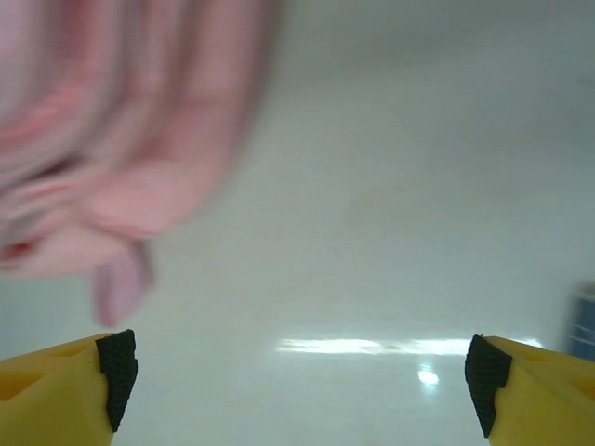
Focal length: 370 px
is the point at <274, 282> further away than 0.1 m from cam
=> yep
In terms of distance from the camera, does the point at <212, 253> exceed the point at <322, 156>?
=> yep
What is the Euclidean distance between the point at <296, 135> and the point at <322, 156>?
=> My estimate is 0.018 m.
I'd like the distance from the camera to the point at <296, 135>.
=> The depth is 0.195 m.
